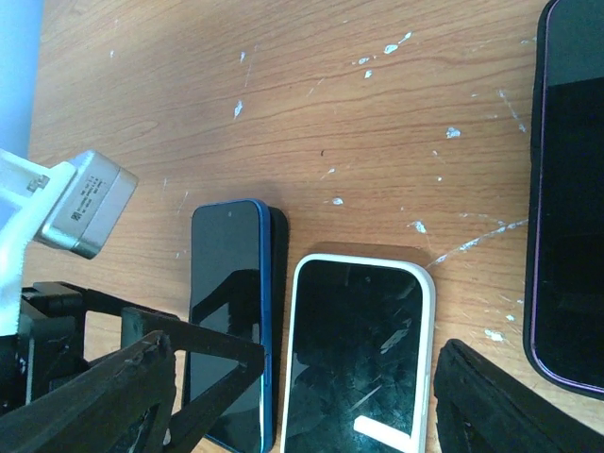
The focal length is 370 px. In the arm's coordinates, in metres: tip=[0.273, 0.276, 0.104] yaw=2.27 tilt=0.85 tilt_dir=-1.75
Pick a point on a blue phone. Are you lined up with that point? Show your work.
Blue phone: pixel (231, 230)
Where the gripper would land if lowered vertically: (420, 319)
Error right in the picture ≈ -0.108 m
Error up in the picture ≈ 0.047 m
Picture right, in the arm's axes = (cos(yaw), sin(yaw)) = (cos(2.27), sin(2.27)) = (-0.644, 0.765)
Picture up, in the arm's axes = (-sin(yaw), cos(yaw)) = (-0.765, -0.644)
Move = error right · picture right + error up · picture up = -0.108 · (-0.644, 0.765) + 0.047 · (-0.765, -0.644) = (0.034, -0.113) m
Target = tip + move = (0.273, 0.276) + (0.034, -0.113) = (0.307, 0.163) m
Distance to move = √(0.034² + (-0.113)²) = 0.118 m
Lined up (within 0.02 m)? 0.118 ≥ 0.02, so no
